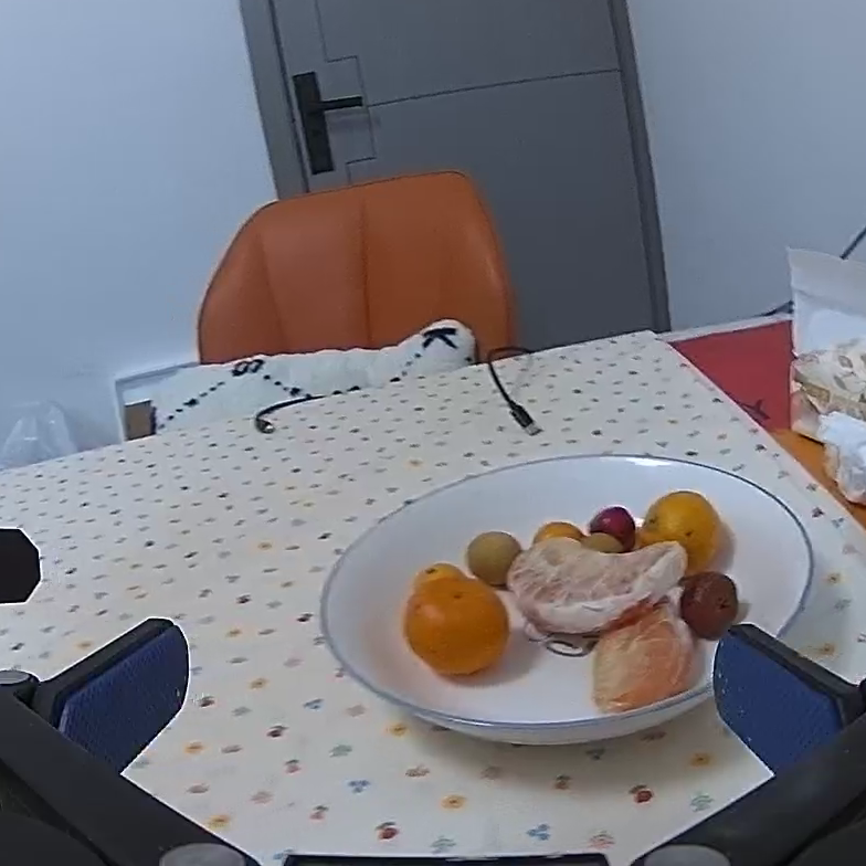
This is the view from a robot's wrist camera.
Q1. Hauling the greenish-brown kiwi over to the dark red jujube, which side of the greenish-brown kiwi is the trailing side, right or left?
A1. left

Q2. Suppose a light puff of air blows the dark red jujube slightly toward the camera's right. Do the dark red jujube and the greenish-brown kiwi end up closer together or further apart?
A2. further apart

